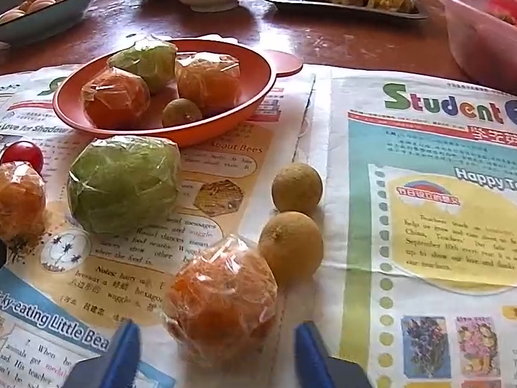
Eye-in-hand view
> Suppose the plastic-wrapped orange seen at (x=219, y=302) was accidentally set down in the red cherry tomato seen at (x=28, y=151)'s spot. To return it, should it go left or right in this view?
right
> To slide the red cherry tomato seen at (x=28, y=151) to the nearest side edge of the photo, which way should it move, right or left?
left
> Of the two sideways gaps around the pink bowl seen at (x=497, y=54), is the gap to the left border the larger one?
yes
